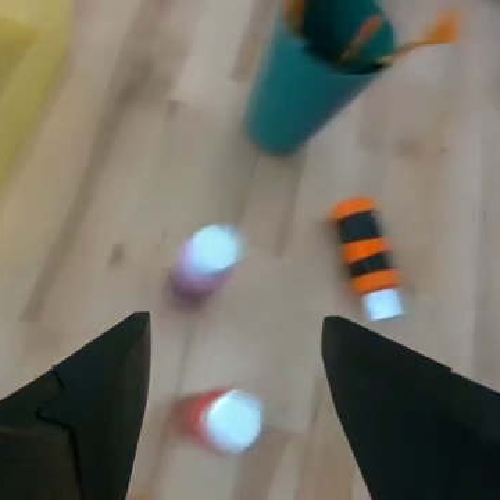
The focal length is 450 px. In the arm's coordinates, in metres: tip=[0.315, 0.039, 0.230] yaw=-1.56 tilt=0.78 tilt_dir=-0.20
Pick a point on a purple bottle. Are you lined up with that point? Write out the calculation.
Purple bottle: at (204, 260)
Going straight down, the gripper lands at: (148, 409)
Gap right in the image ≈ 0.018 m
Gap up in the image ≈ 0.070 m
Image right, in the arm's axes = (cos(yaw), sin(yaw)) = (cos(-1.56), sin(-1.56)) = (0.011, -1.000)
Image up, in the arm's axes = (-sin(yaw), cos(yaw)) = (1.000, 0.011)
Move = gap right × image right + gap up × image up = 0.018 × (0.011, -1.000) + 0.070 × (1.000, 0.011) = (0.070, -0.017) m
Goal = tip + move = (0.315, 0.039) + (0.070, -0.017) = (0.385, 0.022) m
Length of the move = √(0.070² + (-0.017)²) = 0.072 m
Lined up (within 0.02 m)? 0.072 ≥ 0.02, so no
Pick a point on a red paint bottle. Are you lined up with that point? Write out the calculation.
Red paint bottle: at (221, 418)
Going straight down, the gripper lands at: (148, 409)
Gap right in the image ≈ 0.027 m
Gap up in the image ≈ -0.011 m
Image right, in the arm's axes = (cos(yaw), sin(yaw)) = (cos(-1.56), sin(-1.56)) = (0.011, -1.000)
Image up, in the arm's axes = (-sin(yaw), cos(yaw)) = (1.000, 0.011)
Move = gap right × image right + gap up × image up = 0.027 × (0.011, -1.000) + (-0.011) × (1.000, 0.011) = (-0.011, -0.027) m
Goal = tip + move = (0.315, 0.039) + (-0.011, -0.027) = (0.304, 0.012) m
Length of the move = √((-0.011)² + (-0.027)²) = 0.029 m
Lined up (within 0.02 m)? 0.029 ≥ 0.02, so no
